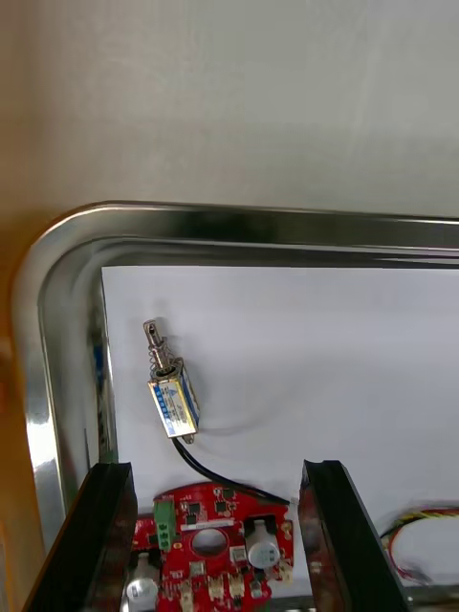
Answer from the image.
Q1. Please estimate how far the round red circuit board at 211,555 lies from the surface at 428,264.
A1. 18.4 cm

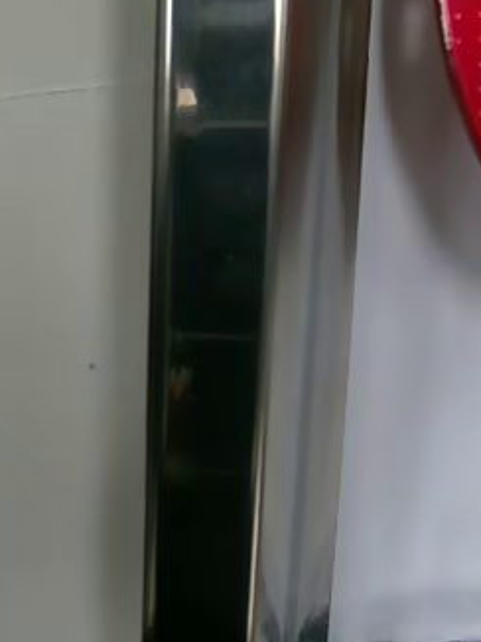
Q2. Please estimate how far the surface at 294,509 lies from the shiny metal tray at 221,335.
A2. 2.4 cm

